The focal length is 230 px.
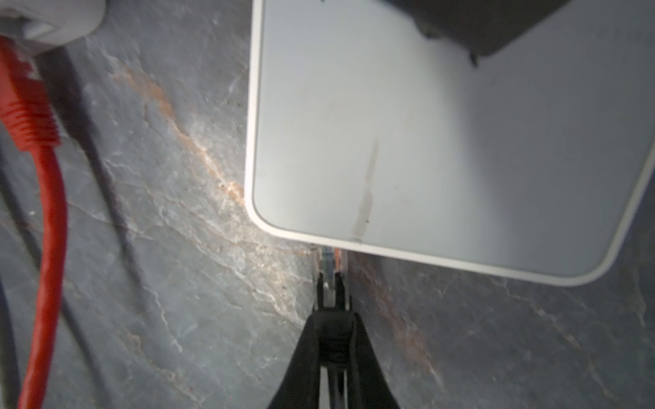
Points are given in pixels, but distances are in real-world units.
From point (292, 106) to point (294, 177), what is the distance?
0.069 ft

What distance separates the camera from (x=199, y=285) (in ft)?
0.34

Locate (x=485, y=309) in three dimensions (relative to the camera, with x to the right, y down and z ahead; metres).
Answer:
(0.062, 0.043, 0.092)

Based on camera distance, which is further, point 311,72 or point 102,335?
point 102,335

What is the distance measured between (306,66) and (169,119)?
0.189 ft

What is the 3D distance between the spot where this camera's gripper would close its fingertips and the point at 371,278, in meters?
0.03

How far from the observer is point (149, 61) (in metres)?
0.08

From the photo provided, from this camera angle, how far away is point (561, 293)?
0.289 ft

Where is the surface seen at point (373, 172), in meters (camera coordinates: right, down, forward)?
(0.014, -0.007, 0.074)

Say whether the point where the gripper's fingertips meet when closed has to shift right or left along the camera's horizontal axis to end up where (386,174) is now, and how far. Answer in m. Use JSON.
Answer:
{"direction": "right", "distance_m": 0.019}

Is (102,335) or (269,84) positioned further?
(102,335)

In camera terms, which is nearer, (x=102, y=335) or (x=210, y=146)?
(x=210, y=146)

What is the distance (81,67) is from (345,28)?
0.10m

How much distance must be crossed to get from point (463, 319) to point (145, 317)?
0.14 metres

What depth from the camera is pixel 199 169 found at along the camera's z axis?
0.298 ft

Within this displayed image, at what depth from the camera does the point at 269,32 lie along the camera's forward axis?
0.07 meters

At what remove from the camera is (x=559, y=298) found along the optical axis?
8.9 centimetres

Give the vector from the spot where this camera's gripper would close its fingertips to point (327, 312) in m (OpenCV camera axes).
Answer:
(0.000, -0.012, -0.013)

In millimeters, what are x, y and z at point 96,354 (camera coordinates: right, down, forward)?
(-119, 75, 116)

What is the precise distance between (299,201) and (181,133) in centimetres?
5.4

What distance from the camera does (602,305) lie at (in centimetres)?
8.8

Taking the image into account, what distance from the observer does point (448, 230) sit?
0.07 meters

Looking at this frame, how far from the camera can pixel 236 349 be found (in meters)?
0.11

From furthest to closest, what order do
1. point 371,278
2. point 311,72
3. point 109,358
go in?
point 109,358
point 371,278
point 311,72

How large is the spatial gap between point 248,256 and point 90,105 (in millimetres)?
82

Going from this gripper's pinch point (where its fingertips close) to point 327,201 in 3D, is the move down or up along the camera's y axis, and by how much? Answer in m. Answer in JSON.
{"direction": "up", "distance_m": 0.049}

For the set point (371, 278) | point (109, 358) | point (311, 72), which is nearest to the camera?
point (311, 72)
